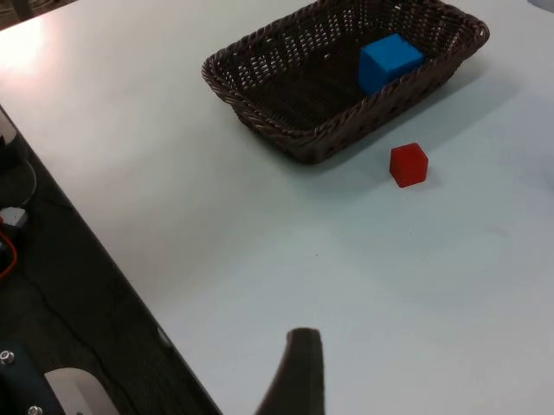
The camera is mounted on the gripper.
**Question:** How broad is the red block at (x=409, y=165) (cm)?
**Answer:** Around 4.0 cm across.

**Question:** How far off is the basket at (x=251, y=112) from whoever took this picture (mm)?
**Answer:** Roughly 530 mm.

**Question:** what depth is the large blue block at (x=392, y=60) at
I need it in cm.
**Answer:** The large blue block at (x=392, y=60) sits about 56.9 cm away.

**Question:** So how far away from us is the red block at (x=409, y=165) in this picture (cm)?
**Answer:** I'd estimate 51.7 cm.

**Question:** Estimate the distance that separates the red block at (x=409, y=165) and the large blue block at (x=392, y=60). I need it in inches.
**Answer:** Estimated: 5.1 in.

